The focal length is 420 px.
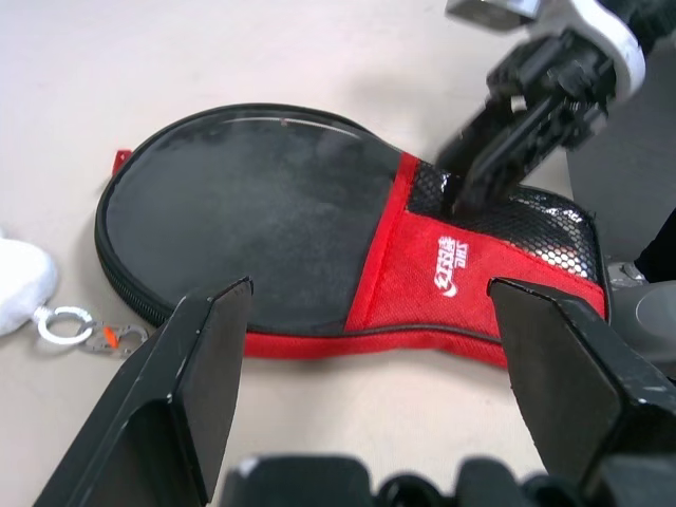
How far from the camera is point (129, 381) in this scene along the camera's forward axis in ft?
0.203

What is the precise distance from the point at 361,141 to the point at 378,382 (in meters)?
0.156

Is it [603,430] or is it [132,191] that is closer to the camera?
[603,430]

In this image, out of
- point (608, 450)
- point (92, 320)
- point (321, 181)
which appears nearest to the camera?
point (608, 450)

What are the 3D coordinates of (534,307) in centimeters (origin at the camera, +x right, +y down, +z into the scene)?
(4.0, 1.0, 8.3)

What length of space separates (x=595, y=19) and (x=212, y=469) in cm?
24.3

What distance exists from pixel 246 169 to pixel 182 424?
20.2cm

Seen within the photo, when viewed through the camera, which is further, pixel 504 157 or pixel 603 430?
pixel 504 157

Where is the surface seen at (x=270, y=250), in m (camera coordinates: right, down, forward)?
(-0.034, -0.003, 0.212)

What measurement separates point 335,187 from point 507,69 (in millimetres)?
112

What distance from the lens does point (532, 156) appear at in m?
0.210

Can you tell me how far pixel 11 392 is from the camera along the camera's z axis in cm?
16.5

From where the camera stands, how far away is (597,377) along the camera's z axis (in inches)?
2.51

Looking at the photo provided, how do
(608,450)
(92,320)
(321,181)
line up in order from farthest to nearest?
1. (321,181)
2. (92,320)
3. (608,450)

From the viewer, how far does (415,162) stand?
0.256 m

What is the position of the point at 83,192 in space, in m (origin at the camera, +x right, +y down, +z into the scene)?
(-0.140, -0.035, 0.228)

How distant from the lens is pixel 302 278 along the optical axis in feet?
0.670

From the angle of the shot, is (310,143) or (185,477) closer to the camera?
(185,477)

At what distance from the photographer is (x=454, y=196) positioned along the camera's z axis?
233mm

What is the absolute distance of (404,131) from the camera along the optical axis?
0.300 meters

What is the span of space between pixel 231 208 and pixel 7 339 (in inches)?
4.56

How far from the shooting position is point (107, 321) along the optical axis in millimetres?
181
